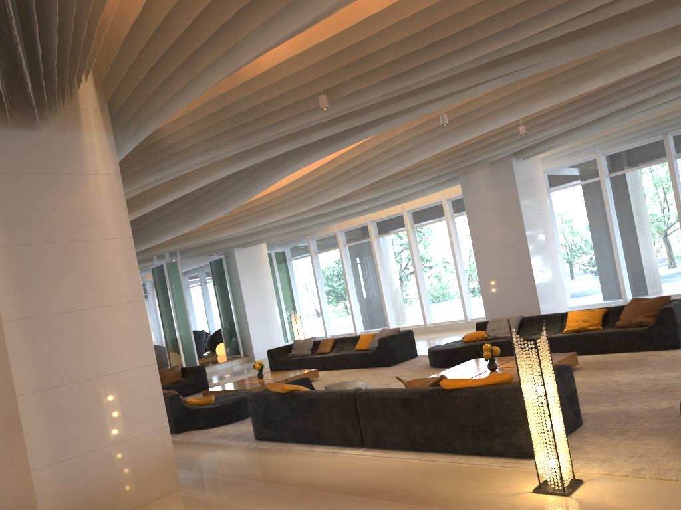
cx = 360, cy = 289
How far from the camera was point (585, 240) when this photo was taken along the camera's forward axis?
44.1 feet

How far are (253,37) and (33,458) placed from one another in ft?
12.6

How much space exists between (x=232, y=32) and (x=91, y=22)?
117 centimetres

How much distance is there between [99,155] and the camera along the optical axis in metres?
5.62

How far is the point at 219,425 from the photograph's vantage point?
8485 millimetres

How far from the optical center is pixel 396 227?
17.1 meters

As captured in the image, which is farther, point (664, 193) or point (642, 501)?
point (664, 193)

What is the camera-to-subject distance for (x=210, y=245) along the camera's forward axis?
17.1 meters

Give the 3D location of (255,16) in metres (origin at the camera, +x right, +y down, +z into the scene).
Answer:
(-0.75, -1.96, 4.22)

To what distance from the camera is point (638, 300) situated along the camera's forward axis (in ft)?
28.7

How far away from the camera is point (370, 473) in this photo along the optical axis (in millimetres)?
5109

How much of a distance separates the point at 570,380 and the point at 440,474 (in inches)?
57.1

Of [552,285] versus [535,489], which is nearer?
[535,489]

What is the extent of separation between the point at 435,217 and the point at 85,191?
38.2 ft

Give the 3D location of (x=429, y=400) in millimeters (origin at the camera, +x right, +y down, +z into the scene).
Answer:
(612, 986, 5228)

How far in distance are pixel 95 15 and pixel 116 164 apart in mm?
1566

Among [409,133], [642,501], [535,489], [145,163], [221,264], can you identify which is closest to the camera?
[642,501]

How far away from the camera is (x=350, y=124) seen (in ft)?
23.1

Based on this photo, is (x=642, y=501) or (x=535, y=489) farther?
(x=535, y=489)

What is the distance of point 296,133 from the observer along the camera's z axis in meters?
7.38

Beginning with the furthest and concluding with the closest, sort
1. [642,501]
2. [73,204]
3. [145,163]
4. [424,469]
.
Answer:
[145,163] → [73,204] → [424,469] → [642,501]

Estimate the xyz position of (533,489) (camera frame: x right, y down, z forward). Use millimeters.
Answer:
(1177, 1375, 4034)

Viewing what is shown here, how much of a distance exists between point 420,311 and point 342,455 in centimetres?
1129
